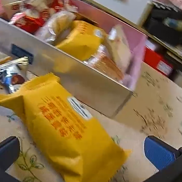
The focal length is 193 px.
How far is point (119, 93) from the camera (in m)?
0.192
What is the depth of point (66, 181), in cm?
12.6
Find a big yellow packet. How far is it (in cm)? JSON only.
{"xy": [62, 124], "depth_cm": 13.5}
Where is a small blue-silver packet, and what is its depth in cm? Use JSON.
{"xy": [11, 75], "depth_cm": 18.0}
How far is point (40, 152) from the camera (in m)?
0.156
